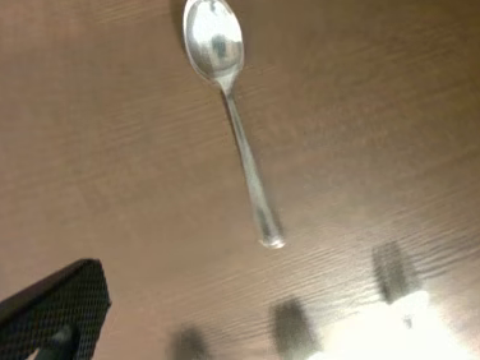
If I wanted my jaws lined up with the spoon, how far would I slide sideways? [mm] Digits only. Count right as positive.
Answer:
-62
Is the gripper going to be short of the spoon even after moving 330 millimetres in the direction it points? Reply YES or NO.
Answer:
NO
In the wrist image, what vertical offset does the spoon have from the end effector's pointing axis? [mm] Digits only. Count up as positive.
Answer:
2
